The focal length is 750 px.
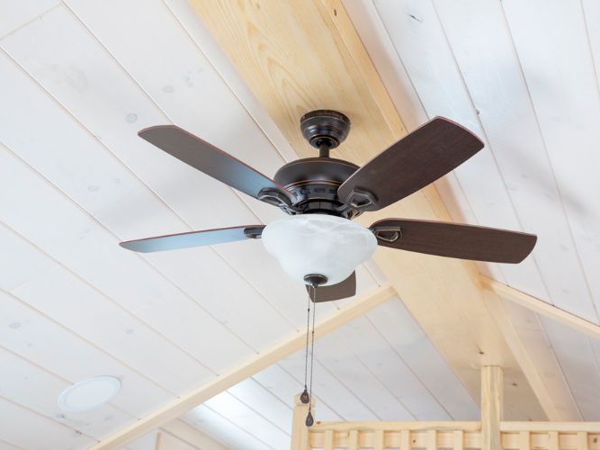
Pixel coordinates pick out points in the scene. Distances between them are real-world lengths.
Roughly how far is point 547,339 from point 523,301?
19.5 inches

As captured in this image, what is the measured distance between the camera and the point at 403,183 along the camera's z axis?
173 centimetres

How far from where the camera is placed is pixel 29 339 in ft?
9.33

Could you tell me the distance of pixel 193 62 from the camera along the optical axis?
2.14m

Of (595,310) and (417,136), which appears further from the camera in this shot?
(595,310)

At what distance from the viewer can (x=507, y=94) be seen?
5.79 ft

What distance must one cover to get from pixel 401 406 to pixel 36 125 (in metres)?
2.94

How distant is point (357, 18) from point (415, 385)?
275 centimetres

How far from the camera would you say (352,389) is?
420 cm

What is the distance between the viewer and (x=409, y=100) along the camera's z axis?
6.77ft

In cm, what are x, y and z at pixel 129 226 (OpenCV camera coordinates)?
(-58, 0, 258)

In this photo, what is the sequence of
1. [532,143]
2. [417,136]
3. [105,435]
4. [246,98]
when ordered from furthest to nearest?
[105,435]
[246,98]
[532,143]
[417,136]

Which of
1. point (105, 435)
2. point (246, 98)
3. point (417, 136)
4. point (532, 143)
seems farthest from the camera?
point (105, 435)

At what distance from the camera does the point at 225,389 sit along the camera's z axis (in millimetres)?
3558

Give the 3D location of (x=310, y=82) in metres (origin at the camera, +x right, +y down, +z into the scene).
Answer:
(0.03, -0.37, 1.95)

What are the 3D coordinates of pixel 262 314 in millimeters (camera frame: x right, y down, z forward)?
(-163, 387, 3251)

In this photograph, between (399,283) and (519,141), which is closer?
(519,141)

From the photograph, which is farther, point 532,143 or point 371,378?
point 371,378

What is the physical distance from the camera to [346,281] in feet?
7.52

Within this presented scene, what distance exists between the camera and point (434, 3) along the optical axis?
1.62 metres

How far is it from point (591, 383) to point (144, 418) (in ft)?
7.04

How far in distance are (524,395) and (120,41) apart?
2.82m

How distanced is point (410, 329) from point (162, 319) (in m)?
1.23
